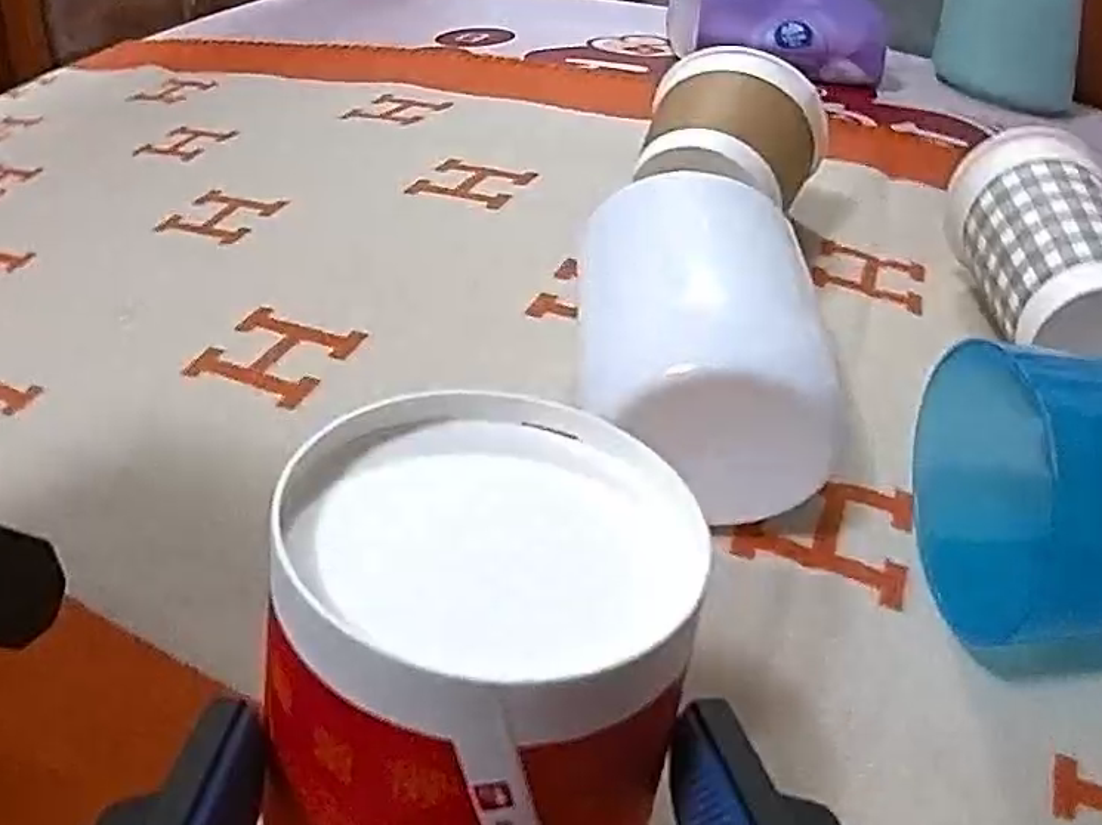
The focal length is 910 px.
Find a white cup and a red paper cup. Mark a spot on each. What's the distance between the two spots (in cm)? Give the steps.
White cup: at (704, 348), depth ≈ 18.8 cm
Red paper cup: at (491, 574), depth ≈ 10.8 cm
Offset across the image ≈ 6.2 cm
Depth offset = 18.8 − 10.8 = 8.0 cm
Straight-line distance = √(offset across the image² + depth offset²) = √(6.2² + 8.0²) = 10.1 cm
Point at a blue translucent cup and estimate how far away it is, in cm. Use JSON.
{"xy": [1083, 494], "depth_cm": 14.6}
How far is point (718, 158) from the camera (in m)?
0.278
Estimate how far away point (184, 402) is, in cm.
26.3
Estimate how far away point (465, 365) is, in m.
0.274
